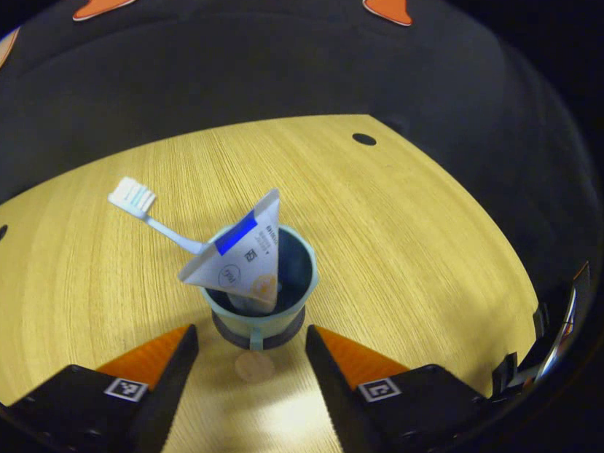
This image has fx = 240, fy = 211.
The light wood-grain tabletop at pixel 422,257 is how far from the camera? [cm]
30 centimeters.
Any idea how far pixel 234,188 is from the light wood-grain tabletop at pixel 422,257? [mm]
302 millimeters.
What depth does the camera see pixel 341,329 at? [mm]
224 millimeters.
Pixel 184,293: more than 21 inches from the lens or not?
No.
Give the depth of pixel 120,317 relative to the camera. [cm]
18 centimeters.
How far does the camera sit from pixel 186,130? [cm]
38 centimeters.
